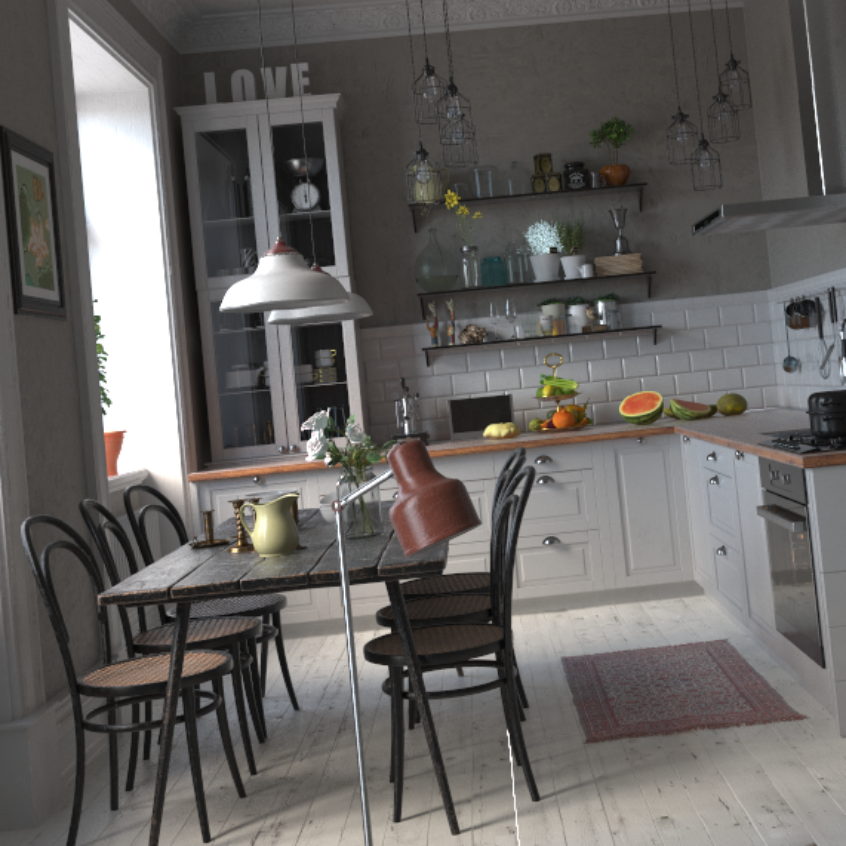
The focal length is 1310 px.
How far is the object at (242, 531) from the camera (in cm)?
407.1
